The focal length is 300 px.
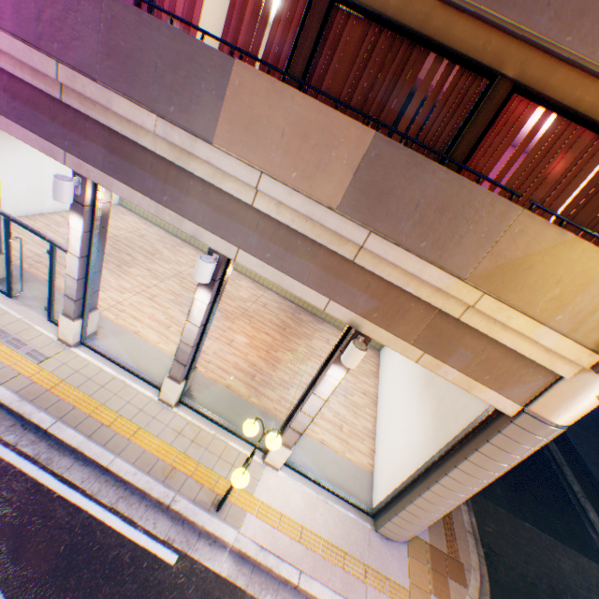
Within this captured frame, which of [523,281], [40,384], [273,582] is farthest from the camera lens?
[40,384]

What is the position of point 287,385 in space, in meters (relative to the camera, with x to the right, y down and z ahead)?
(-0.37, 2.68, 9.37)

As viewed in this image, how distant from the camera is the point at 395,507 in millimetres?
6527

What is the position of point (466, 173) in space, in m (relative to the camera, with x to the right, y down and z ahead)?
(2.78, -2.10, 4.99)

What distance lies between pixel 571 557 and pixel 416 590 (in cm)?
649

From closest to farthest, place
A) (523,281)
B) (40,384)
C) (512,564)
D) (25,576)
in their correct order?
(523,281)
(25,576)
(40,384)
(512,564)

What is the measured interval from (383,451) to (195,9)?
34.5 ft

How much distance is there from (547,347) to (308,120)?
4.46m

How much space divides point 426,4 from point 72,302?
8.41 metres

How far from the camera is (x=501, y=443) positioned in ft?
16.6

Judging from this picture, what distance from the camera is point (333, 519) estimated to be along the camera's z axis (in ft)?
21.7

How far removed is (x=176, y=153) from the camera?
4.58 m

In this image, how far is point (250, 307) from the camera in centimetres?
1193

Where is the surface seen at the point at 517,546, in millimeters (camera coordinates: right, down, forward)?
(6108, 6922, 8406)

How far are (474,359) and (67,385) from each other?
8066 millimetres

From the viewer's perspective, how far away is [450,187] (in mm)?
3717

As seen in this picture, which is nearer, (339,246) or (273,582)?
(339,246)

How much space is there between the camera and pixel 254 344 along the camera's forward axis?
10.2 metres

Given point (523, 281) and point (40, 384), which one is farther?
point (40, 384)

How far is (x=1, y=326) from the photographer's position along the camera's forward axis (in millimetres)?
6969

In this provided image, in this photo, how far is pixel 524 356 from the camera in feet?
14.7

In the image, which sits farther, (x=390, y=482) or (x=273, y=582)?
(x=390, y=482)

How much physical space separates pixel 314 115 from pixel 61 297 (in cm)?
853
